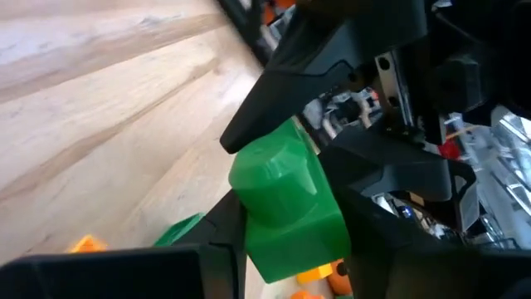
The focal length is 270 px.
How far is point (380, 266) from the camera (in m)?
0.072
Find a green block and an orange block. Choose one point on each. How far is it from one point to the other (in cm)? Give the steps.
Green block: at (297, 240), depth: about 8.1 cm
Orange block: at (93, 242), depth: about 13.6 cm
Difference across the image: about 10.0 cm
Depth difference = 13.6 - 8.1 = 5.5 cm
Total distance = sqrt(difference across the image^2 + depth difference^2) = sqrt(10.0^2 + 5.5^2) = 11.4 cm
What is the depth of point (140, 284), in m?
0.035
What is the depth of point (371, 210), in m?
0.081
